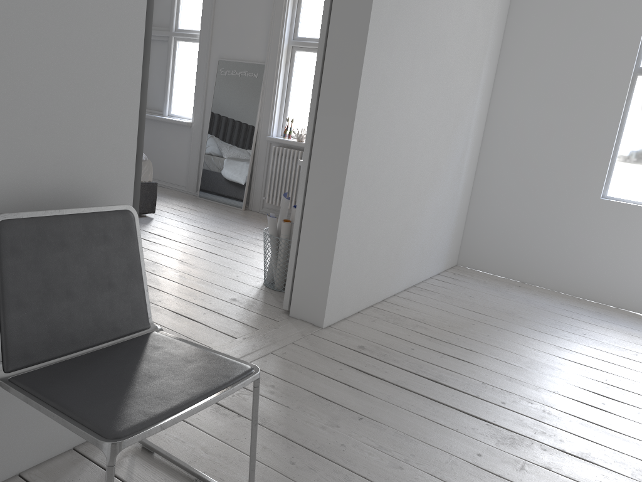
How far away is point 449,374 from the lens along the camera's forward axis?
2.67m

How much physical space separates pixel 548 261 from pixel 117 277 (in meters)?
3.86

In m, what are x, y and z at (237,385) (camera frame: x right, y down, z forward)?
(-0.20, 0.35, 1.35)

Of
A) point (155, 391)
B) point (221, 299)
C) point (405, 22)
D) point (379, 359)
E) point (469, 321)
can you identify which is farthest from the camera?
point (469, 321)

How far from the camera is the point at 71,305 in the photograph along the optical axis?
1412 mm

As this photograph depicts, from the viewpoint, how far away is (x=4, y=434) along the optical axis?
153cm

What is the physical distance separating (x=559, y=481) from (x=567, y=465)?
0.13 m

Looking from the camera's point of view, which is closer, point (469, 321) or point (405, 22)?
point (405, 22)

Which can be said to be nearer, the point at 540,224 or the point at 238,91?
the point at 540,224

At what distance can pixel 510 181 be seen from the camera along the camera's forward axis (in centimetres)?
463

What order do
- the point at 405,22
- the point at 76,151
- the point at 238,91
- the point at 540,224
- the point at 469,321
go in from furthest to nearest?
the point at 238,91
the point at 540,224
the point at 469,321
the point at 405,22
the point at 76,151

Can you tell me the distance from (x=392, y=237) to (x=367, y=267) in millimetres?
344

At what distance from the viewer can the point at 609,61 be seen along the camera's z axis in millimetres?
4155

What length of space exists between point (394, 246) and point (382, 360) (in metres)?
1.05

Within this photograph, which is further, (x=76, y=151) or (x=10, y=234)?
(x=76, y=151)

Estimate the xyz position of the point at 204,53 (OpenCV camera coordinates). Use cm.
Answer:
(-129, -205, 617)

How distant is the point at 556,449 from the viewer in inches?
84.9

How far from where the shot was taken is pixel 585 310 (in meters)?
4.11

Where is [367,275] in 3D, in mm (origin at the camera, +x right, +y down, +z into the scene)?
(282, 218, 3356)

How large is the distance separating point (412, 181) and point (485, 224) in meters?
1.44

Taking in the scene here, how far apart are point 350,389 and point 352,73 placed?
59.5 inches

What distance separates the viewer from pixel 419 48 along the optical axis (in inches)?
127

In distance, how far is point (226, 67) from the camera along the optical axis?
603 cm
